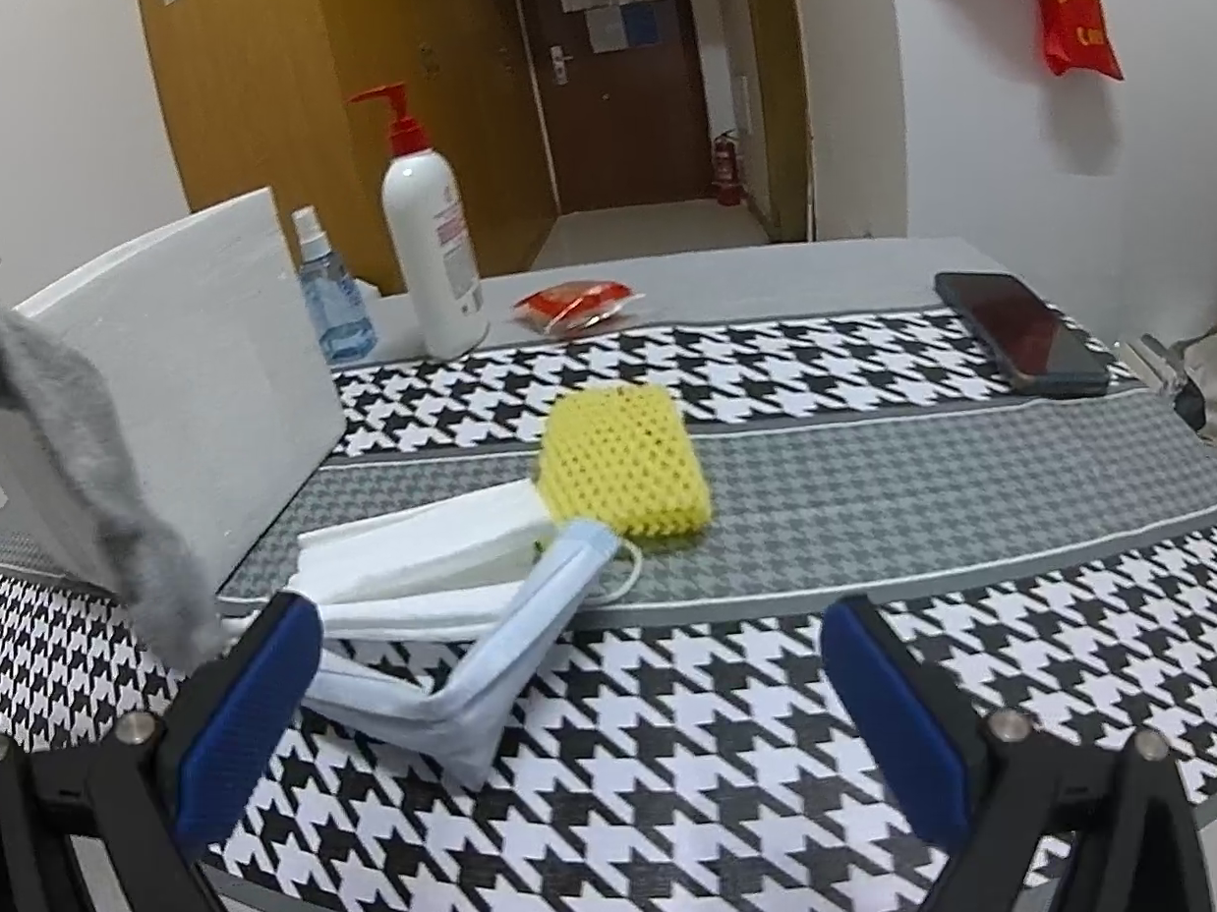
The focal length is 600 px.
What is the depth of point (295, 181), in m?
1.36
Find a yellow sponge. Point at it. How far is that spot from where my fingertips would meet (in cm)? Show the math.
Where the fingertips would meet: at (574, 590), depth ≈ 12.9 cm
Yellow sponge: at (619, 462), depth ≈ 26.1 cm
Ahead = object depth - fingertip depth = 26.1 - 12.9 = 13.2 cm
Right of the fingertips ≈ 2.0 cm
Down from the fingertips ≈ -2.0 cm
Distance = √(ahead² + right² + down²) = √(13.2² + 2.0² + (-2.0)²) = 13.5 cm
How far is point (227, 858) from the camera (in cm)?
13.8
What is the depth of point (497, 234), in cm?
246.4
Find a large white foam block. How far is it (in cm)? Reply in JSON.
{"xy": [194, 320], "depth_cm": 24.1}
